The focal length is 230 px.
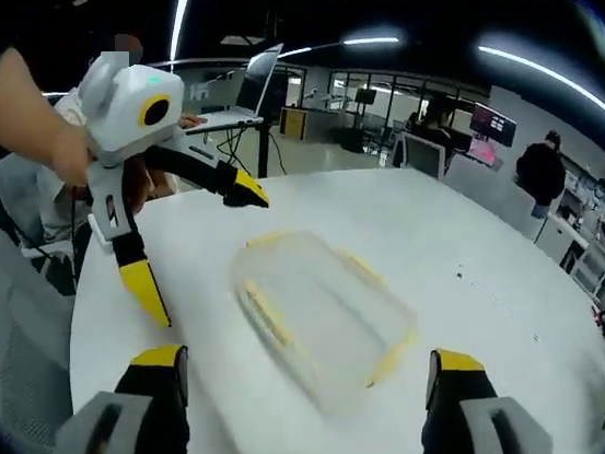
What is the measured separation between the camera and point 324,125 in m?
4.305

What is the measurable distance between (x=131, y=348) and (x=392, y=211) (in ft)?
1.847

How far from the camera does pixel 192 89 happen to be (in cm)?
399.8

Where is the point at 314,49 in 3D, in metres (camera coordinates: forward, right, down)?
(4.315, 0.271, -4.269)

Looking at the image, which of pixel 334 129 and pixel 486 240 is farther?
pixel 334 129

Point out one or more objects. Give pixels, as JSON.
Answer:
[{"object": "grey chair", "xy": [2, 332]}]

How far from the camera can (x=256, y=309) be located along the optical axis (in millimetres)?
254

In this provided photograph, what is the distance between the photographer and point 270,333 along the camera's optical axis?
229 mm

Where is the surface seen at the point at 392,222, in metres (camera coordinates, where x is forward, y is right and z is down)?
(0.478, 0.196, -0.011)

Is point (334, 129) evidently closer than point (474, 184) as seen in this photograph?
No

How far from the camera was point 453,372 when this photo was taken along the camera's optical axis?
0.219 feet

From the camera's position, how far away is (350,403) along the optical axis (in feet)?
0.543

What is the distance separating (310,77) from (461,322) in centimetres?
577.7

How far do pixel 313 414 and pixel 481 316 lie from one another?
0.959ft

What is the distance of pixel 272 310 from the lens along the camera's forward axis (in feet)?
0.839

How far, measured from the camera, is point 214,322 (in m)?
0.230

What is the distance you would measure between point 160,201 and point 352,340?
0.484 metres

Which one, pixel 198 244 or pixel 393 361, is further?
pixel 198 244
